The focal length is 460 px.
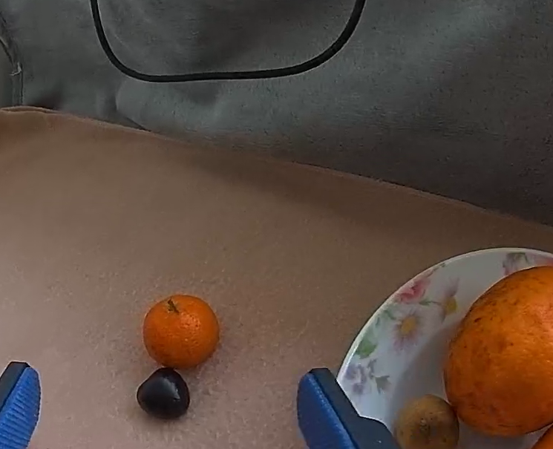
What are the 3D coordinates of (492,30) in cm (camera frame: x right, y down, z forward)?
(9.4, -7.9, 16.3)

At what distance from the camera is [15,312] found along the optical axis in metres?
0.249

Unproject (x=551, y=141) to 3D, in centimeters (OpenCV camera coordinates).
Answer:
(13.0, -3.9, 18.1)

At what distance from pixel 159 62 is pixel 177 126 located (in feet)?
0.153

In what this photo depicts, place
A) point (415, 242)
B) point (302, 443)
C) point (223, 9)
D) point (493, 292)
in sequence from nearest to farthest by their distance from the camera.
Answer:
point (493, 292) → point (302, 443) → point (223, 9) → point (415, 242)

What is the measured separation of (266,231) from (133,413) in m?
0.126

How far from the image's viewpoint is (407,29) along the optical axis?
0.189 metres

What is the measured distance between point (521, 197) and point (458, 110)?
0.062 metres

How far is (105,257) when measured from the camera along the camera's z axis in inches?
10.66

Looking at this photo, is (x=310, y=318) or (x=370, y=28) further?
(x=310, y=318)

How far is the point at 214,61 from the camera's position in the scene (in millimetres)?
257

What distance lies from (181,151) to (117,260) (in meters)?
0.097

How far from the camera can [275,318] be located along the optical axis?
231 mm

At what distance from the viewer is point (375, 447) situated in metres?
0.081

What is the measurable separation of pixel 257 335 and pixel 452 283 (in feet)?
0.326

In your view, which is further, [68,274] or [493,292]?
[68,274]

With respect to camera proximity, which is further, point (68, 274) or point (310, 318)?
point (68, 274)

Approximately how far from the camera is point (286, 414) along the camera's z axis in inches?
7.71

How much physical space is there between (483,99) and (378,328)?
4.32 inches

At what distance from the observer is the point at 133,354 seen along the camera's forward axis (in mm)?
225

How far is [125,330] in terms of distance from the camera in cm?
23.6

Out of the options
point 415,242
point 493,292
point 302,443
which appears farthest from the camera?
point 415,242

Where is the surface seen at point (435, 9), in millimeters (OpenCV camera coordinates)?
(74, -93, 177)
